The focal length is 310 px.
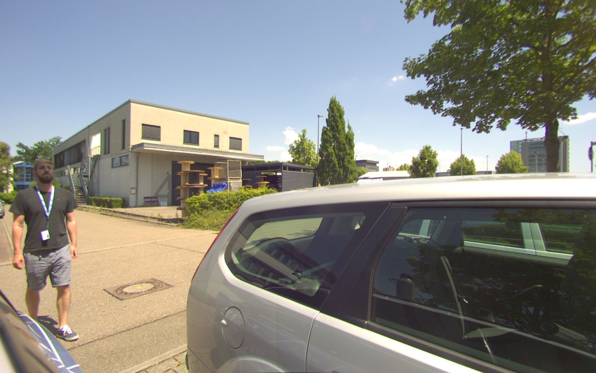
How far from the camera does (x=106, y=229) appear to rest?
12879mm

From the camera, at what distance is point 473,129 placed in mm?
10324

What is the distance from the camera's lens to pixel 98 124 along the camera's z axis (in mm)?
34635

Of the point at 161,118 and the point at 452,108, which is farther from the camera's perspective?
the point at 161,118

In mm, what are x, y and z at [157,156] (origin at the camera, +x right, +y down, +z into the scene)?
(-12446, -2598, 28356)

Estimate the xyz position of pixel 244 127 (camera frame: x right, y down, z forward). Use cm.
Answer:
(-557, -639, 3503)

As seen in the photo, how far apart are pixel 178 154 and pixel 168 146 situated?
2299 mm

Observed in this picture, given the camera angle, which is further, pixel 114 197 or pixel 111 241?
pixel 114 197

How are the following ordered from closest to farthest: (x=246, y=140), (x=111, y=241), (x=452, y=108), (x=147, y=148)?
(x=111, y=241)
(x=452, y=108)
(x=147, y=148)
(x=246, y=140)

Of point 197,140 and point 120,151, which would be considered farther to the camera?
point 197,140

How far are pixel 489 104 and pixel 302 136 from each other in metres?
27.2

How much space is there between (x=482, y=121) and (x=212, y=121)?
2672 cm

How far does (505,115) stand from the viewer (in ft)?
31.5

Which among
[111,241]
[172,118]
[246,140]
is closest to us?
[111,241]

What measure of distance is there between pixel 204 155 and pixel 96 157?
14407mm

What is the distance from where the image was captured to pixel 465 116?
33.8 ft

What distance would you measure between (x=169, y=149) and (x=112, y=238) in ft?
56.4

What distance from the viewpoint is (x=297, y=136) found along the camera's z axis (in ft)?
114

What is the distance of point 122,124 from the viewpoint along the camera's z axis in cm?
2866

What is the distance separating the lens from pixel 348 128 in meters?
26.8

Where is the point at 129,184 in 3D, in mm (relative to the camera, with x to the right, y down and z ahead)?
(-14130, -102, 26723)

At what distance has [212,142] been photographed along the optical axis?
3224 cm

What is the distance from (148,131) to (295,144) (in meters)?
15.4
